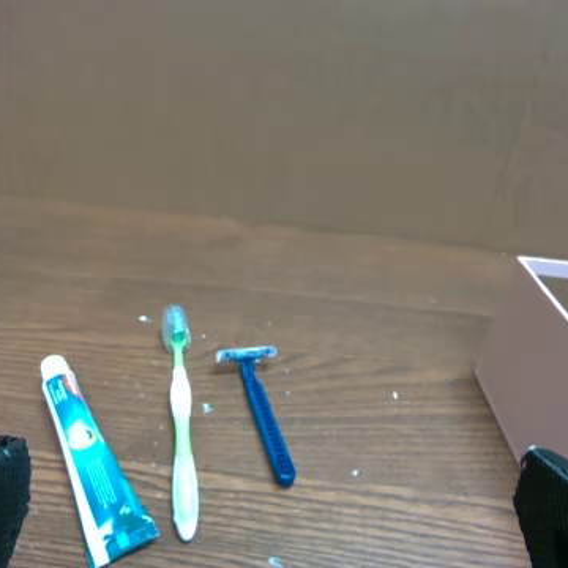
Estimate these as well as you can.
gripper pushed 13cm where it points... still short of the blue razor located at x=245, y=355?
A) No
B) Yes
B
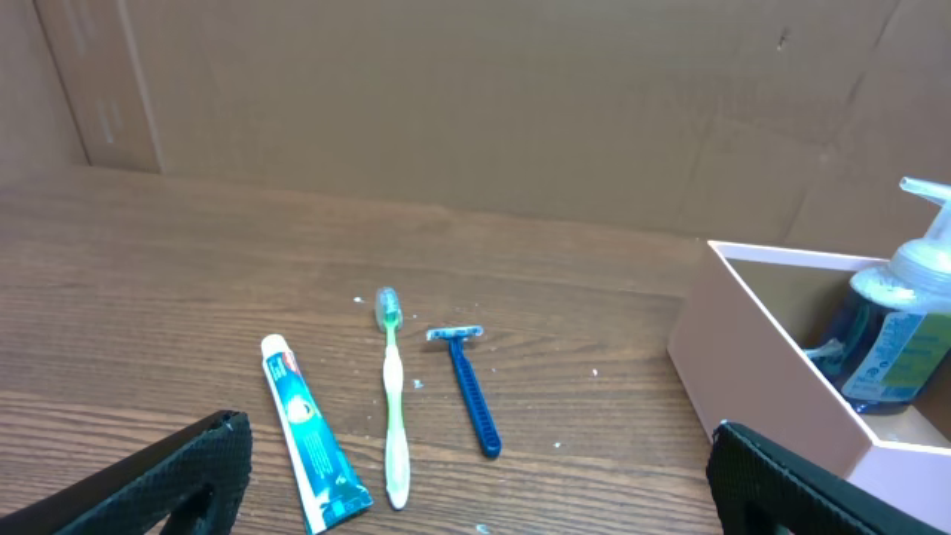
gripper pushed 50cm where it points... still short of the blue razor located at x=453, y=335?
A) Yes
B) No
B
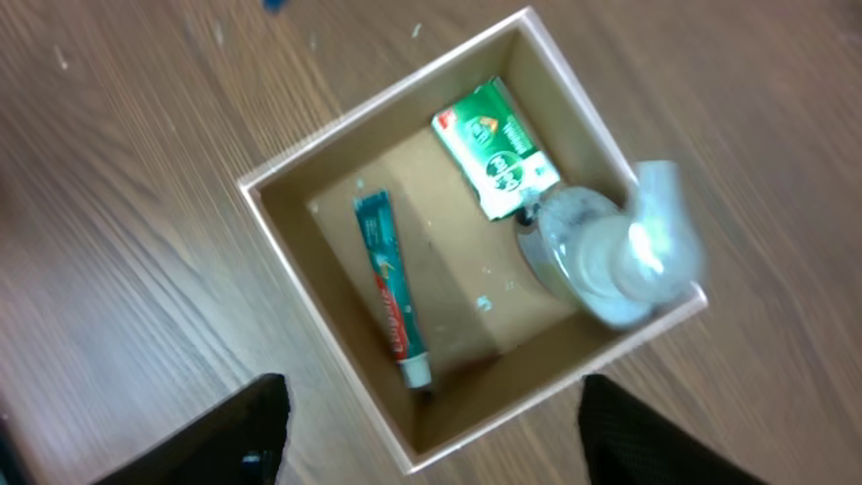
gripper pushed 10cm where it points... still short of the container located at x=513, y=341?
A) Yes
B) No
A
